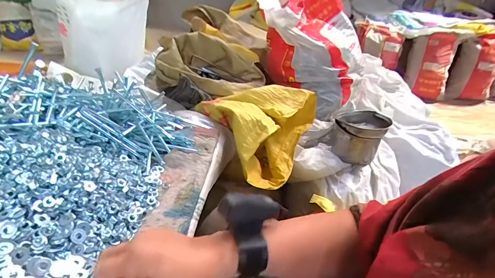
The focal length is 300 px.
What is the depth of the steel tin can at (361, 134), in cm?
87.4
